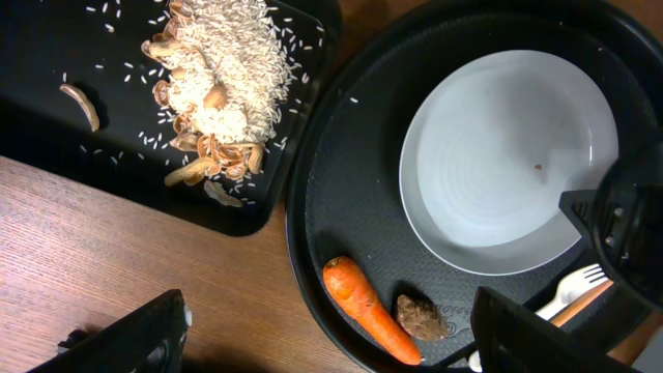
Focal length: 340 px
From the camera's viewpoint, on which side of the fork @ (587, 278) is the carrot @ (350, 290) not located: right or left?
right
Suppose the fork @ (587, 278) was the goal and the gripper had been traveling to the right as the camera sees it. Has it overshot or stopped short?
stopped short
